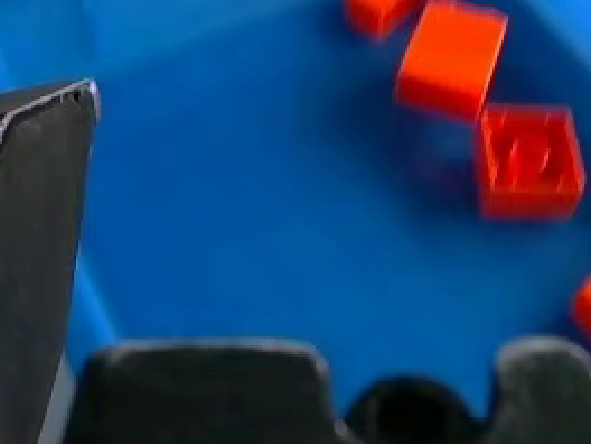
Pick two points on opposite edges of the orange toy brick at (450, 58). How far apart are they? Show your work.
Physical size ≈ 3.0 cm
Opposite edges: (408, 45), (493, 71)
Size in pixels = √((493 − 408)² + (71 − 45)²) = 89 px
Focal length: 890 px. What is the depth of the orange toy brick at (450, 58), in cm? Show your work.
Depth = focal length × physical size ÷ size in pixels = 890 × 3.0 ÷ 89 = 30.0 cm
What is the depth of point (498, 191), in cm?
27.0
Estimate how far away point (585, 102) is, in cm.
31.6
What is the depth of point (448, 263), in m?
0.277
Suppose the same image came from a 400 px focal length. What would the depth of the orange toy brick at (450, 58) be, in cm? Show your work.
Depth = focal length × physical size ÷ size in pixels = 400 × 3.0 ÷ 89 = 13.5 cm
